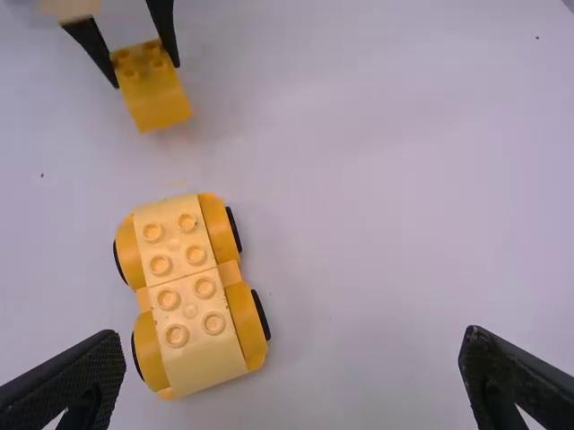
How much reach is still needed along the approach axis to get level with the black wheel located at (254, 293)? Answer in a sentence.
The axial distance from the jaws to the black wheel located at (254, 293) is 6.8 cm.
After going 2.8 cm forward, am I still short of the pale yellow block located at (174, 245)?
Yep
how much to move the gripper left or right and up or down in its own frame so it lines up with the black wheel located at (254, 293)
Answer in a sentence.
In the gripper's own frame, pointing the fingers straight at the black wheel located at (254, 293) calls for a shift of 1.7 cm to the left and 3.4 cm down.
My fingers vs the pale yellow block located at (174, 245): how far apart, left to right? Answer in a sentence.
The left/right displacement of the pale yellow block located at (174, 245) relative to the tool tip is 5.3 cm to the left.
